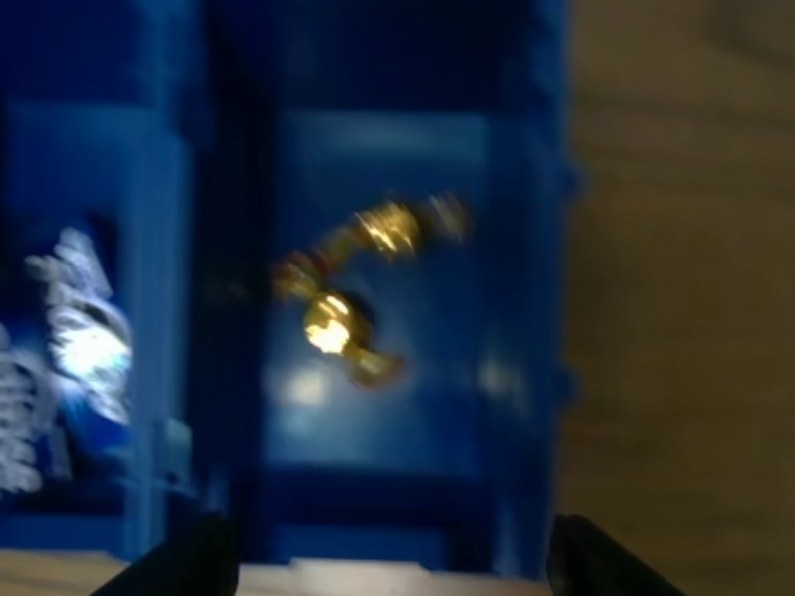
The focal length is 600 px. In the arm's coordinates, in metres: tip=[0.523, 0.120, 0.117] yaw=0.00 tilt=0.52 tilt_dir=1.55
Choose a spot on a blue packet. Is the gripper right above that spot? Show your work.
Blue packet: at (22, 393)
Going straight down, the gripper lands at: (400, 420)
Offset right in the image ≈ -0.123 m
Offset up in the image ≈ 0.010 m
Image right, in the arm's axes = (cos(yaw), sin(yaw)) = (cos(0.00), sin(0.00)) = (1.000, 0.000)
Image up, in the arm's axes = (-sin(yaw), cos(yaw)) = (0.000, 1.000)
Move = offset right · image right + offset up · image up = -0.123 · (1.000, 0.000) + 0.010 · (0.000, 1.000) = (-0.123, 0.010) m
New position = tip + move = (0.523, 0.120) + (-0.123, 0.010) = (0.400, 0.130) m
Length of the move = √((-0.123)² + 0.010²) = 0.123 m
Lined up (within 0.02 m)? 0.123 ≥ 0.02, so no
